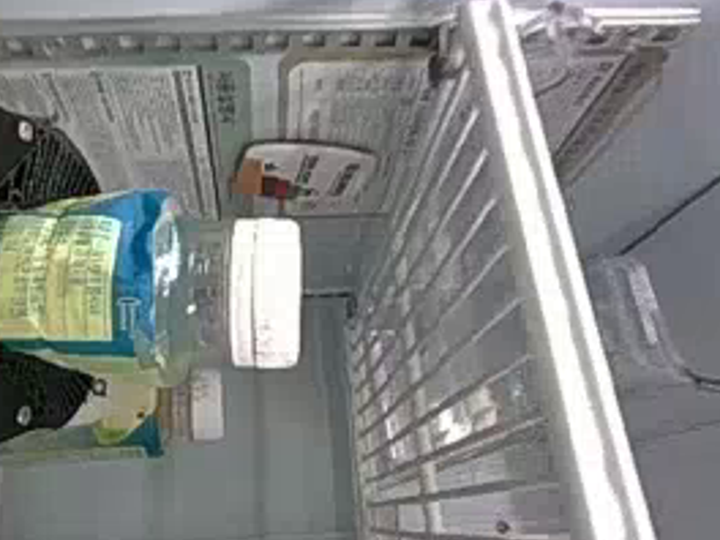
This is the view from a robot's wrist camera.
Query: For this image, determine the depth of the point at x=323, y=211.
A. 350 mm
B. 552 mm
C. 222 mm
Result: A
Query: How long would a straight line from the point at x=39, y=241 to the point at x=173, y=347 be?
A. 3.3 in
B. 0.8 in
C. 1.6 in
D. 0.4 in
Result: C
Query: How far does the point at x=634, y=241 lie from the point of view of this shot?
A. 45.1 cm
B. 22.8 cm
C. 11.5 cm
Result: A
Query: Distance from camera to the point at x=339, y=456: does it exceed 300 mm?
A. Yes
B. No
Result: A
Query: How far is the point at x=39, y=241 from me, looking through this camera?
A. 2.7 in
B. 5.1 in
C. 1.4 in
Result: B
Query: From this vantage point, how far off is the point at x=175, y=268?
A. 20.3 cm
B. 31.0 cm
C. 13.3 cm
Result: C
